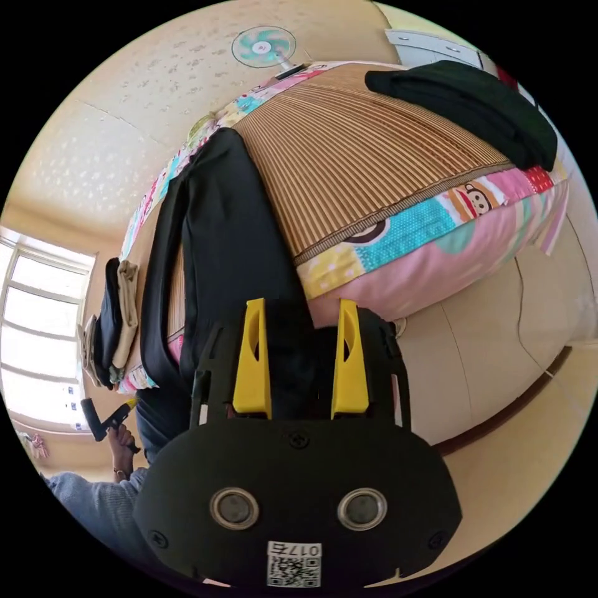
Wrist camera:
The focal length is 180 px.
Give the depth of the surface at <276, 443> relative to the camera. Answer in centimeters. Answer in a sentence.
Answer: From the lens, the surface at <276, 443> is about 4.3 cm away.
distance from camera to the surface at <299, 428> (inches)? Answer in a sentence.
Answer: The surface at <299, 428> lies at roughly 1.9 in from the camera.
